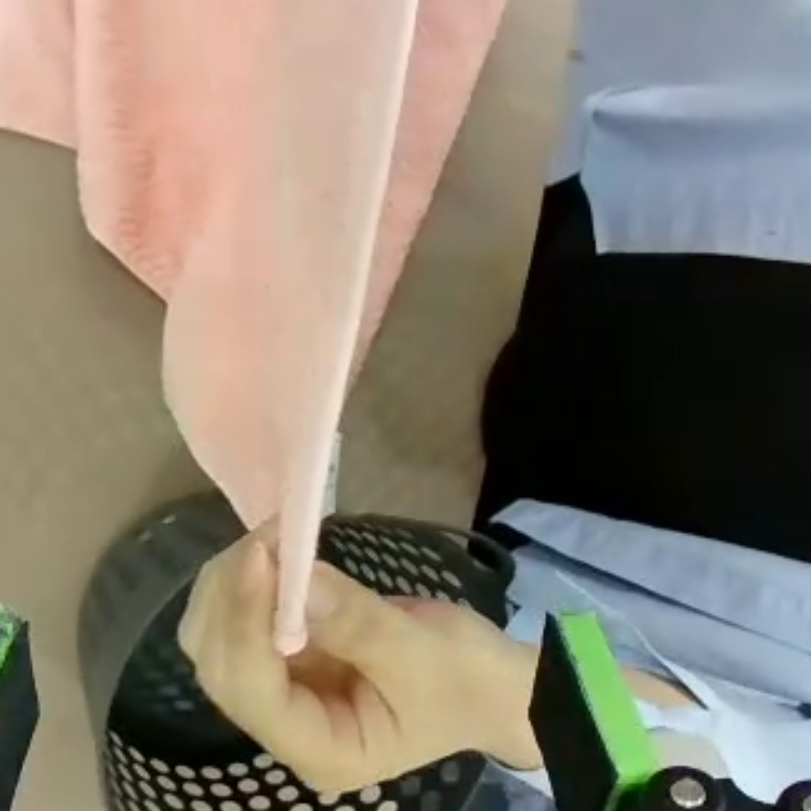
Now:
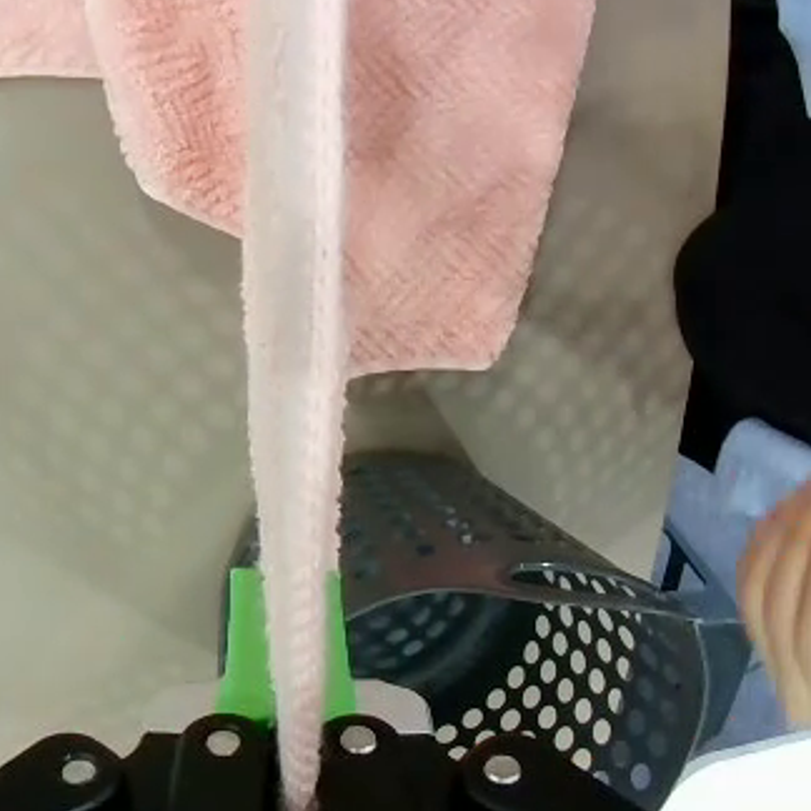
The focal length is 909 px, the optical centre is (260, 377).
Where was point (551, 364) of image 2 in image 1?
[376, 448]
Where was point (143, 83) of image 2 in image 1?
[110, 151]
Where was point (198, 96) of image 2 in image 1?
[144, 173]
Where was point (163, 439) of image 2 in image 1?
[56, 456]
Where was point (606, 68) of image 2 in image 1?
[446, 221]
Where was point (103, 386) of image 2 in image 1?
[15, 400]
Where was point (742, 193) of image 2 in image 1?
[540, 331]
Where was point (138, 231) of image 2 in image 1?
[71, 275]
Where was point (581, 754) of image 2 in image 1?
hidden
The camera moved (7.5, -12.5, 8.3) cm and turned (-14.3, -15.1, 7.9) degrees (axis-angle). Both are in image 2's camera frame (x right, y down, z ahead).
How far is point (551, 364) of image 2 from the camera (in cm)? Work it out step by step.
Same point in image 1: (376, 448)
Lens distortion: too large to triangulate
Depth ≈ 53.0 cm
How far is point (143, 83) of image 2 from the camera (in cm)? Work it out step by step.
Same point in image 1: (110, 151)
Lens distortion: too large to triangulate
Depth ≈ 42.5 cm
